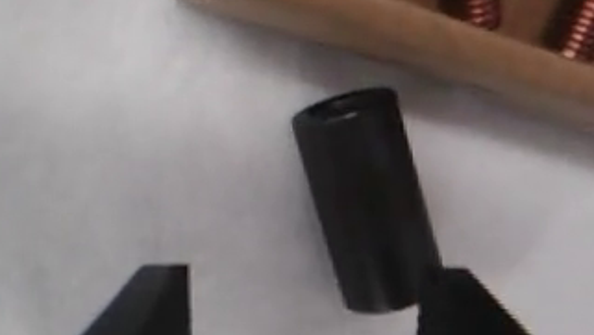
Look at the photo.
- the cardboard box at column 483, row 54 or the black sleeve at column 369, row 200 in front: the cardboard box
